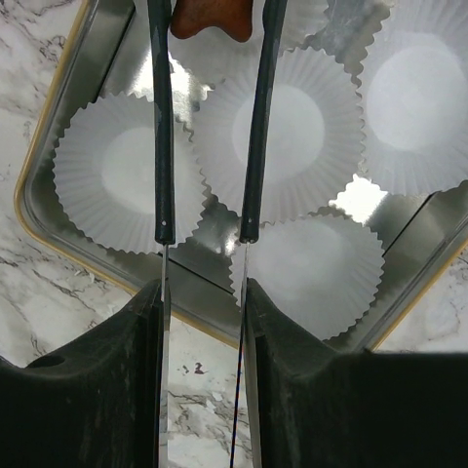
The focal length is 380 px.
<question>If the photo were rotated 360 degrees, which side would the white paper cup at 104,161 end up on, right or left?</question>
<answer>Left</answer>
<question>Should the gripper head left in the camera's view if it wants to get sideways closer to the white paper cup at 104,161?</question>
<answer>Yes</answer>
